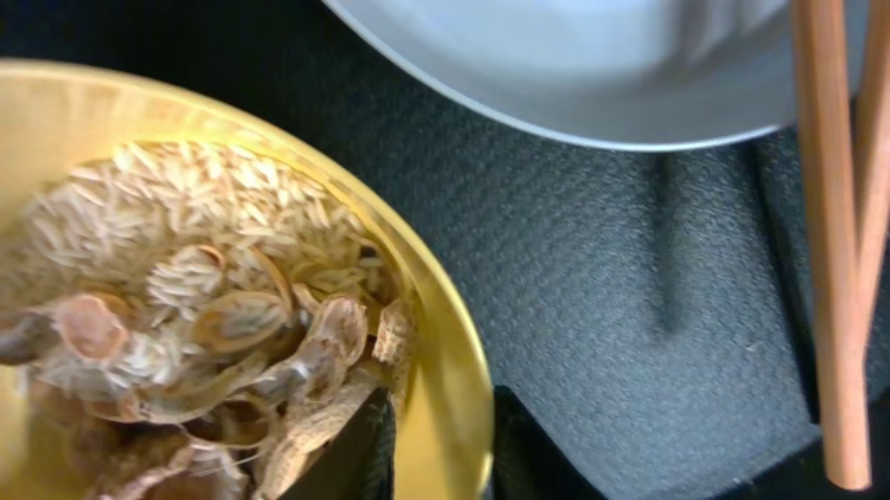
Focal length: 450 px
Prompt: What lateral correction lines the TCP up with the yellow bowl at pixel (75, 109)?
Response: Estimate: 2.7 inches to the left.

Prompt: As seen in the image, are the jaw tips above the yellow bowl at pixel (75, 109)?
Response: No.

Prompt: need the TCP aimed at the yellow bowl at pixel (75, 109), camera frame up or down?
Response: That's a move up.

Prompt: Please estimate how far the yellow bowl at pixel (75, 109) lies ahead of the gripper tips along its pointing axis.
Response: Looks like 0.7 inches.

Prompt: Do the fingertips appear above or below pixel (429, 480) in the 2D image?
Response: In the 2D image, the fingertips are above pixel (429, 480).

